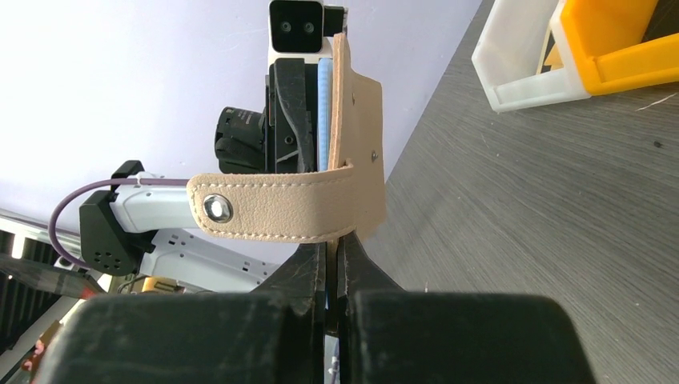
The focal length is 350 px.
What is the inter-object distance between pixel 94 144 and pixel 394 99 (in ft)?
2.076

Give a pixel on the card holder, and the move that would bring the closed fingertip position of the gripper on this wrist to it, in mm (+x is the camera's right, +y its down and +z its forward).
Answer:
[356,144], offset (9, -35, -23)

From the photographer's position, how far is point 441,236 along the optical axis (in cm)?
45.0

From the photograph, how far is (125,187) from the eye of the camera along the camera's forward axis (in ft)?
1.317

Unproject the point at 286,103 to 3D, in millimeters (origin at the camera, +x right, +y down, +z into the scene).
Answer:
(-38, -61, 236)

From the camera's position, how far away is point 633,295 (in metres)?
0.218

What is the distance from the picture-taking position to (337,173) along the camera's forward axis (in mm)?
104

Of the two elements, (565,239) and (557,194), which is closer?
(565,239)

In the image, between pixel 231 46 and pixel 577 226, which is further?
pixel 231 46

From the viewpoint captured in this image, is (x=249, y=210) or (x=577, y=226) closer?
(x=249, y=210)

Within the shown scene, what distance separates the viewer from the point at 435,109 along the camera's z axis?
2.035 feet

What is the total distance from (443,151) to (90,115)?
2.264 feet

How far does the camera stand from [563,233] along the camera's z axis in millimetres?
283

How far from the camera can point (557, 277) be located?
272 millimetres

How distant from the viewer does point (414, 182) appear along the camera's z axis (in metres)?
0.589

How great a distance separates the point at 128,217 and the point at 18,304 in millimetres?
2761

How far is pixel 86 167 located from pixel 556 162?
855 mm

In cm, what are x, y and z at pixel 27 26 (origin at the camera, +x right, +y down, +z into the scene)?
(-57.1, -30.4, 62.6)
